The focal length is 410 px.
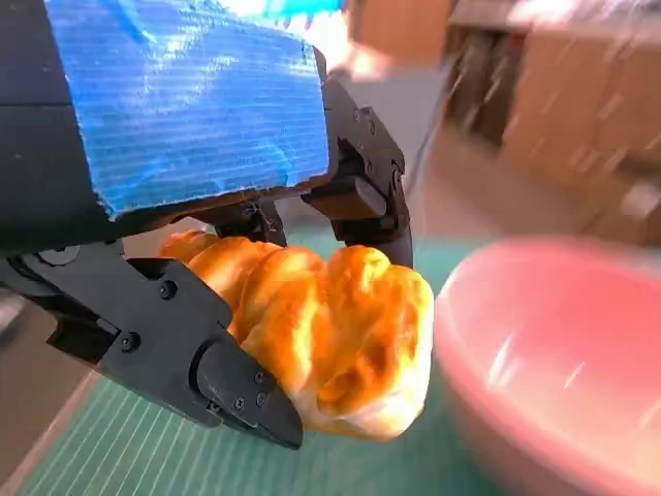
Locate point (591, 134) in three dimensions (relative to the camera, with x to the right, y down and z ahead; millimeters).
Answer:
(1235, -545, 1891)

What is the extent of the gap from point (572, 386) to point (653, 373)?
5.0 cm

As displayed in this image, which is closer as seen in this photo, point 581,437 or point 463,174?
point 581,437

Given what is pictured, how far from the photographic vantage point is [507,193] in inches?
88.12

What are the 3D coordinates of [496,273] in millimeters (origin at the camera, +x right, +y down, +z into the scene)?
(124, 17, 300)

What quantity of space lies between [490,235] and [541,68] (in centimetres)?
102.5

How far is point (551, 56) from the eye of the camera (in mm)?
2071

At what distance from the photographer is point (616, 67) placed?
1.748m

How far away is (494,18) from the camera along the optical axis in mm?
2507

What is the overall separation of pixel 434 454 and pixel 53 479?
0.237 m

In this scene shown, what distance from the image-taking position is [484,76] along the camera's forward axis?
8.780 ft

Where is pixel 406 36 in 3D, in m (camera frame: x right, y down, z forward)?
(0.558, -1.548, 2.913)

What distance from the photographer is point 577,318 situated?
1.000ft

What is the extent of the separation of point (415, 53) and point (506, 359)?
3.140m

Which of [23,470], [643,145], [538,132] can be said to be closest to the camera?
[23,470]

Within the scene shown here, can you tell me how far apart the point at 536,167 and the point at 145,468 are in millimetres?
2450

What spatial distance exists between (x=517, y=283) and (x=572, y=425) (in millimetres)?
103

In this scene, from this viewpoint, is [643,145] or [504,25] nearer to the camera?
[643,145]

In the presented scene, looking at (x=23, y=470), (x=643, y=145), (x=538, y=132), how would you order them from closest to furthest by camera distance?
(x=23, y=470), (x=643, y=145), (x=538, y=132)

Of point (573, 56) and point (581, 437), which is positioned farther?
point (573, 56)

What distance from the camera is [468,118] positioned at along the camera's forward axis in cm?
291.6

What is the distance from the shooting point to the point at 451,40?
299.1cm

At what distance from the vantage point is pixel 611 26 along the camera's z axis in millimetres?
1828
